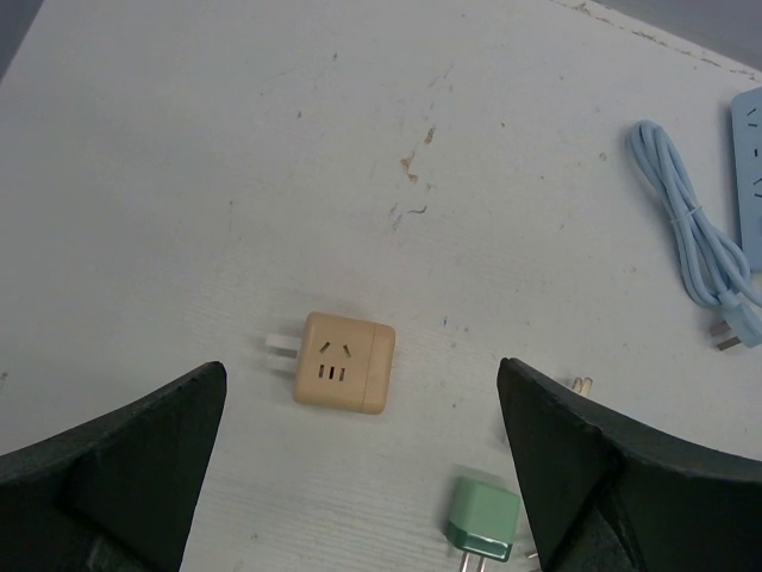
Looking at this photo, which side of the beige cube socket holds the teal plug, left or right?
right
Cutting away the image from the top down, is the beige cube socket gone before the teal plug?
yes
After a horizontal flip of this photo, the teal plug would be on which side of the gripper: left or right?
left
